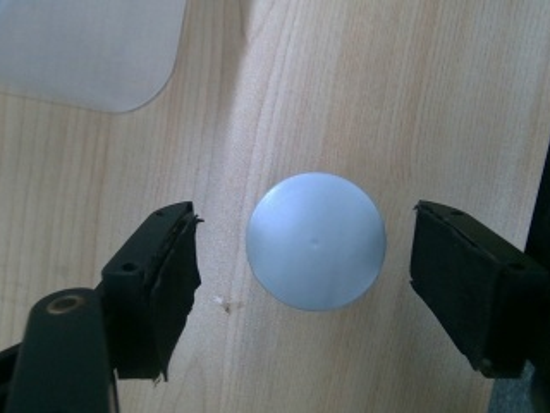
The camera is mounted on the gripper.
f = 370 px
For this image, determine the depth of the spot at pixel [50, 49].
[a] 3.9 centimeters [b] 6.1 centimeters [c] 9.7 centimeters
[c] 9.7 centimeters
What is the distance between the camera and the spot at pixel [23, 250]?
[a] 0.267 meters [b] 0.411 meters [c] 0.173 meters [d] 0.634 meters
[c] 0.173 meters
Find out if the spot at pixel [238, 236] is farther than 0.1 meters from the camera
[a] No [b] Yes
[b] Yes
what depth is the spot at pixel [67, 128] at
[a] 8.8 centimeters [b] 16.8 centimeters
[b] 16.8 centimeters
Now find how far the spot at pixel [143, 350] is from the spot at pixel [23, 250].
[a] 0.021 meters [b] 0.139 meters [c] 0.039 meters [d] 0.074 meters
[b] 0.139 meters
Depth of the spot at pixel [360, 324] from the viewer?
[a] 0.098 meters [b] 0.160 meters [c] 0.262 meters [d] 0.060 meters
[b] 0.160 meters
